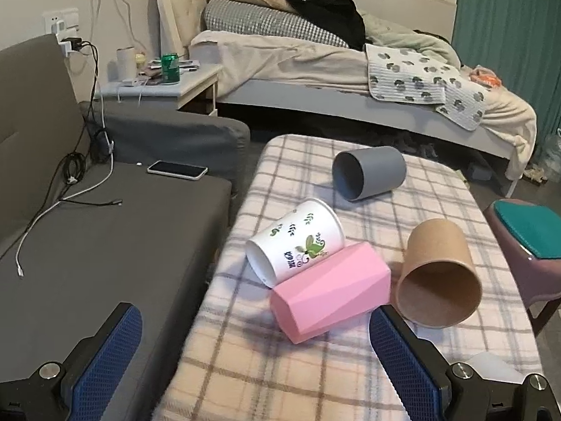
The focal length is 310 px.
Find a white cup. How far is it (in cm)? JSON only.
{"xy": [309, 233], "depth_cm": 28.1}
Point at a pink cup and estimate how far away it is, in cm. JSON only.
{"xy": [347, 285], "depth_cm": 23.8}
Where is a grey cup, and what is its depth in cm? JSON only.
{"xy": [372, 171], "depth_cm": 38.7}
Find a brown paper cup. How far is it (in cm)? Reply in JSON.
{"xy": [439, 287], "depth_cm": 29.3}
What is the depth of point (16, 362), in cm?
36.9
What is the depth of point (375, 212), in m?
0.41
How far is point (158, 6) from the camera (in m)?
1.14
